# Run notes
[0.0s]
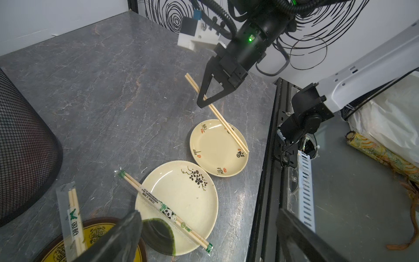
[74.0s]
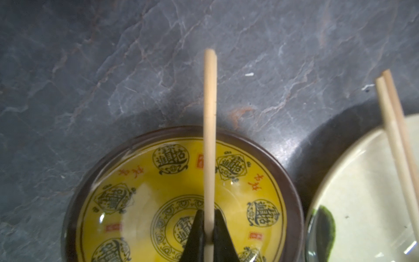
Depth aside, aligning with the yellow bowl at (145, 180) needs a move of 1.6 in to the left and 0.8 in up.
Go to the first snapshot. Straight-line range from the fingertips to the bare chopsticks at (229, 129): 10.2 in.
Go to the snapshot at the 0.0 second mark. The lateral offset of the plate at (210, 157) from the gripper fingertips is 0.3 in to the right.
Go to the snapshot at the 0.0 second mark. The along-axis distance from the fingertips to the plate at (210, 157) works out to 9.0 in.
